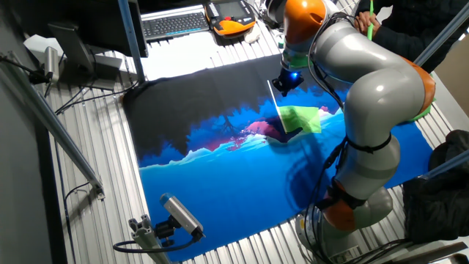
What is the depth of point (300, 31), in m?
1.018
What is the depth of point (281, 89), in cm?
129.6
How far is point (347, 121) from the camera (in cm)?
80.6
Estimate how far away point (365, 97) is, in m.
0.745
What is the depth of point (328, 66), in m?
0.893
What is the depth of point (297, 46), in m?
1.080
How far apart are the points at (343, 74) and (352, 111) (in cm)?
15.4
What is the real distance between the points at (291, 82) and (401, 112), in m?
0.573
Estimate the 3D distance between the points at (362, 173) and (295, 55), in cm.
45.6
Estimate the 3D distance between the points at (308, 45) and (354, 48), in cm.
24.1
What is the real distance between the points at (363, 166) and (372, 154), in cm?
5.3
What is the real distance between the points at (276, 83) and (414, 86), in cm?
57.8
